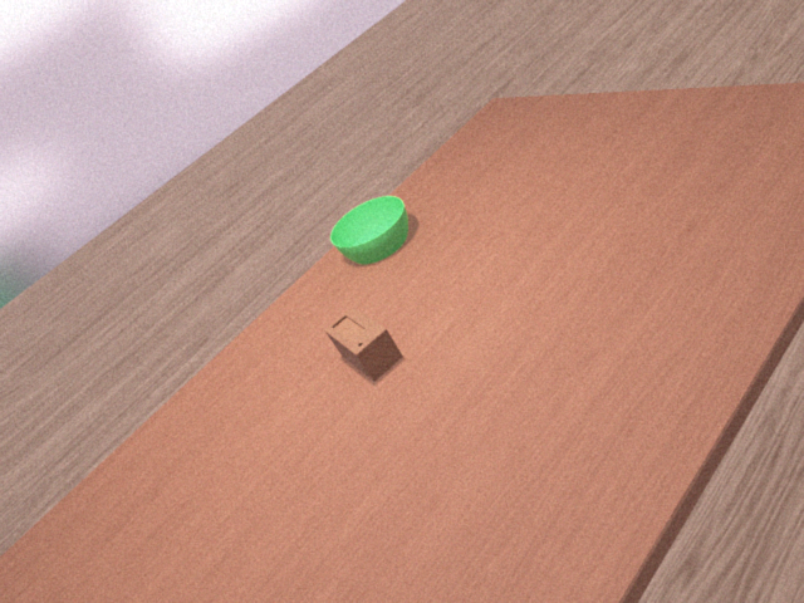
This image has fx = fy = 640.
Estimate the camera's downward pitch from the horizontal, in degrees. 34 deg.
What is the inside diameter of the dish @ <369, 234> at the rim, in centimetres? 13.6 cm.
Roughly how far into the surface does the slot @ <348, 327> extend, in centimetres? 0.5 cm.
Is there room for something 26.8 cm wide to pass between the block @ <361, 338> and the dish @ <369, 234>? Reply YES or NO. NO.
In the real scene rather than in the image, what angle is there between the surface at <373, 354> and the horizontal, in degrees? 90 deg.
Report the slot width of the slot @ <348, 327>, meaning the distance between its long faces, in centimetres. 2.6 cm.
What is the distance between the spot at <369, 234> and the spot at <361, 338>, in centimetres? 35.4 cm.
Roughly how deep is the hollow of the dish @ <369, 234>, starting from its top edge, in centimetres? 4.6 cm.
